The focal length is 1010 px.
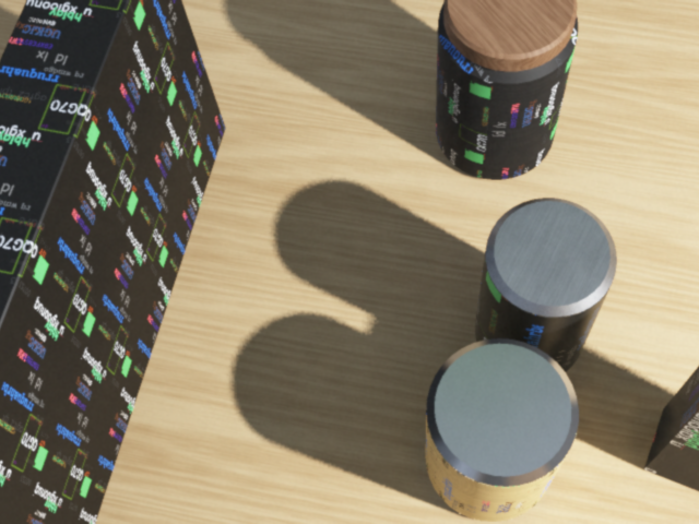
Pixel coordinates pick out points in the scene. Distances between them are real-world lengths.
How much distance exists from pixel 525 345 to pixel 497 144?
6.23 inches

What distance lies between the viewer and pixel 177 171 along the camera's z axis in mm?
609

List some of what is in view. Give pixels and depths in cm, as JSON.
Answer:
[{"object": "can", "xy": [498, 428], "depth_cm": 48.1}]

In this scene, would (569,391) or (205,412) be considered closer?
(569,391)

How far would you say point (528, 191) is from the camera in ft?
2.14

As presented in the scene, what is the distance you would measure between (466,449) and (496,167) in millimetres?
220

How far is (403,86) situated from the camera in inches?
27.23

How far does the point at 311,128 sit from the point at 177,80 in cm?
12.8

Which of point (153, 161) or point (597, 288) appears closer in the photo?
point (597, 288)

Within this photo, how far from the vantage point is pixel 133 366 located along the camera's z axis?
23.56 inches

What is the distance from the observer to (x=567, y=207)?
512 millimetres

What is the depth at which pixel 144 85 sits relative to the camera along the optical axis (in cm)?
53.4

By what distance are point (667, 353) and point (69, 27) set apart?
1.264 ft

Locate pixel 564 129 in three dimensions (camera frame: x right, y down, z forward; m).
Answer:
(0.143, -0.089, 0.670)

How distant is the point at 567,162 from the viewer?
660 mm

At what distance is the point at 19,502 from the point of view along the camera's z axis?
1.576 feet

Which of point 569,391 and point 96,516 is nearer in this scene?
point 569,391

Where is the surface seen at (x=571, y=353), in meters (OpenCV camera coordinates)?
(0.124, 0.051, 0.561)
